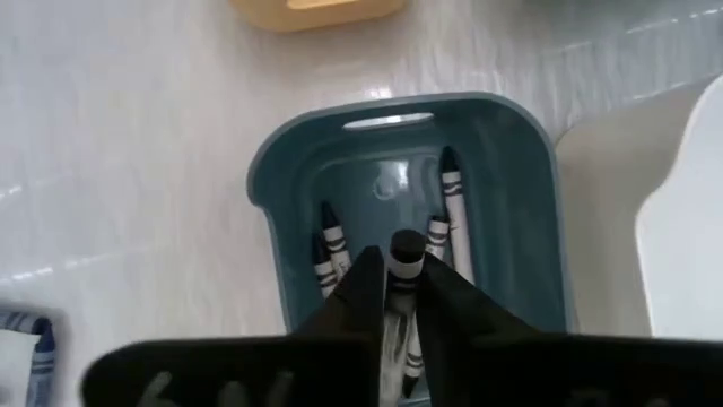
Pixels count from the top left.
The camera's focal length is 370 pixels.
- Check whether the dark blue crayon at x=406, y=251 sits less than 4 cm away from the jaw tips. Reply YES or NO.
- YES
